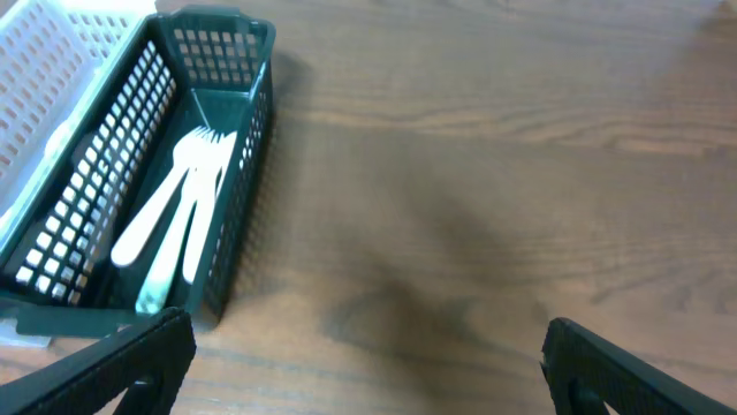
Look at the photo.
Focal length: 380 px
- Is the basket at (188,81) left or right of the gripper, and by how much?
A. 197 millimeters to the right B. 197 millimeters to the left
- B
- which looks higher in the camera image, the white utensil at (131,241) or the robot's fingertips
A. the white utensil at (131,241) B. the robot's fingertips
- A
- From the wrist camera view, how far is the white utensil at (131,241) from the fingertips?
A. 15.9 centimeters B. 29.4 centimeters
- B
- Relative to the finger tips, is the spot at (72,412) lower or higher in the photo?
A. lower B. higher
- A
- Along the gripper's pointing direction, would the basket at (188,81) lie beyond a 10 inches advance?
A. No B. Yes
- B
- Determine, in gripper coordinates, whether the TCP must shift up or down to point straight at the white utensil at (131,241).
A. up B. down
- B
